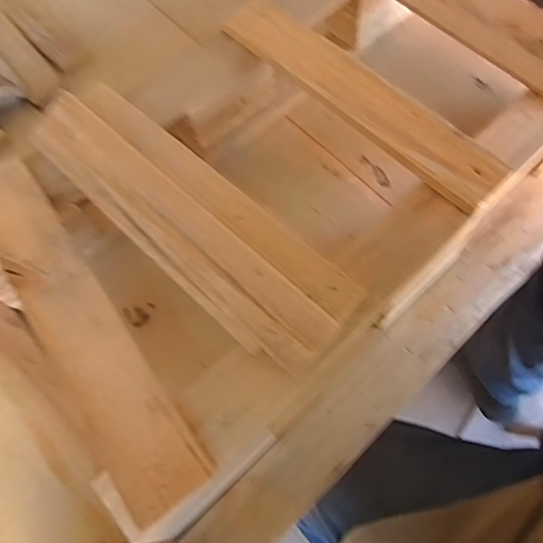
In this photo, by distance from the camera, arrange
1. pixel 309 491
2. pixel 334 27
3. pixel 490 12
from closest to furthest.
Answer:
1. pixel 309 491
2. pixel 490 12
3. pixel 334 27

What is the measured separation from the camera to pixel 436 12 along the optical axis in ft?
1.684

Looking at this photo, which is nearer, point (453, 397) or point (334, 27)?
point (334, 27)

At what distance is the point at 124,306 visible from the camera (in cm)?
55.1

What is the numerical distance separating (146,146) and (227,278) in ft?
0.535

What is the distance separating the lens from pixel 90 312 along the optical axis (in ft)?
1.332

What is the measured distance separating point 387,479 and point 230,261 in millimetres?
296

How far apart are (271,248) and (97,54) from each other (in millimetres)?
489

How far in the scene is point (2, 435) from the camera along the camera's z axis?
0.518m

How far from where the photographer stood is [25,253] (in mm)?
433

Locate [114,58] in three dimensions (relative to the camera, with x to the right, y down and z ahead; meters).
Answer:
(-0.222, -0.304, 0.705)

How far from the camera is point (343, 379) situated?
476 millimetres

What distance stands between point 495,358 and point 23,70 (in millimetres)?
898

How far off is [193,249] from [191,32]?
17.76 inches

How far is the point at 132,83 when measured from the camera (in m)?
0.670

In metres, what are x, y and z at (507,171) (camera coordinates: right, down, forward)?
(0.218, -0.092, 0.432)

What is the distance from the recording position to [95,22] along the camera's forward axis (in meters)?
0.738

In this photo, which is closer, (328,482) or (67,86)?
(328,482)

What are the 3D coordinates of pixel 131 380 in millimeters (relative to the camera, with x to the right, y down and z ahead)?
(-105, 82, 377)

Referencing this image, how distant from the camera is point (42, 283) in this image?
0.422m

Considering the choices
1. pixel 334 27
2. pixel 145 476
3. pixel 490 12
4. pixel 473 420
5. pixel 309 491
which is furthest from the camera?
pixel 473 420

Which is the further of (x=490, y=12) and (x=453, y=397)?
(x=453, y=397)

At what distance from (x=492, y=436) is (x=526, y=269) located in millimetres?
617
